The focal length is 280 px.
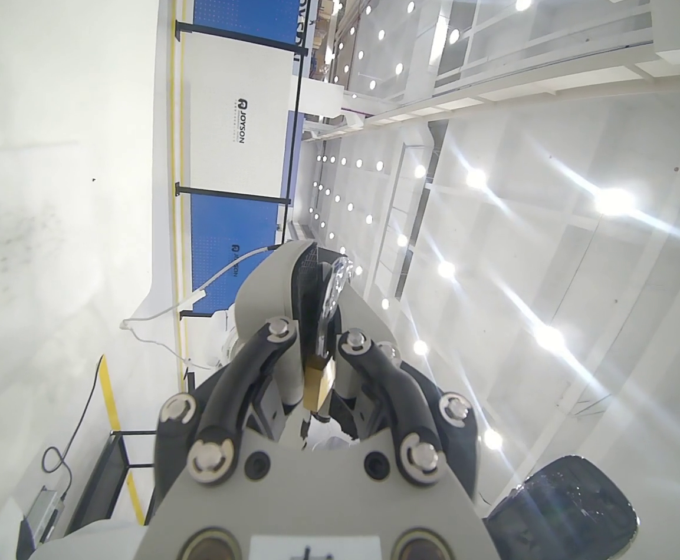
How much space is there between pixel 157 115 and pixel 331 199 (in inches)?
263.30

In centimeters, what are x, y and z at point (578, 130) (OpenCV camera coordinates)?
(310.8, -193.7, 354.9)

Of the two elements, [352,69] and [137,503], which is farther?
[352,69]

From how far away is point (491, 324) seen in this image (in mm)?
4736

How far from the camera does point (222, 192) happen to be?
9.430ft

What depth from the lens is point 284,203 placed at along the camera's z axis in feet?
9.816

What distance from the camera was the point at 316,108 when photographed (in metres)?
6.263

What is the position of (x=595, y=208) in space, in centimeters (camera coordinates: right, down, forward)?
(316.6, -88.6, 345.6)

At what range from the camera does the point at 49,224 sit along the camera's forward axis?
0.260 m

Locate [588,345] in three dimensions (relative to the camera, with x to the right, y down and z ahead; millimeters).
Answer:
(3128, 828, 3572)

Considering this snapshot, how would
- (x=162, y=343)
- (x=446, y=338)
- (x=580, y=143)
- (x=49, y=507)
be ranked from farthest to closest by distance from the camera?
(x=446, y=338), (x=580, y=143), (x=162, y=343), (x=49, y=507)

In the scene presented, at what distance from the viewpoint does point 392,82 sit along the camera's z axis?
20.874 feet

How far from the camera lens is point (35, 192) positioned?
234 mm

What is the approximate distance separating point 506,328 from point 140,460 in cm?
488.8

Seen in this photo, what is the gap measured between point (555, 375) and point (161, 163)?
17.443 feet

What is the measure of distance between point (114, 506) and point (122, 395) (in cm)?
74.9

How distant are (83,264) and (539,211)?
16.298ft

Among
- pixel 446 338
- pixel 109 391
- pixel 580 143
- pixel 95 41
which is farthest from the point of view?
pixel 446 338

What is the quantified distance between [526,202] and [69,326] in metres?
5.108

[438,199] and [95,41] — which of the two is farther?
[438,199]

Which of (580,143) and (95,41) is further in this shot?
(580,143)

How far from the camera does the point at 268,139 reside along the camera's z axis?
2.722m

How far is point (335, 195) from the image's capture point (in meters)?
8.507
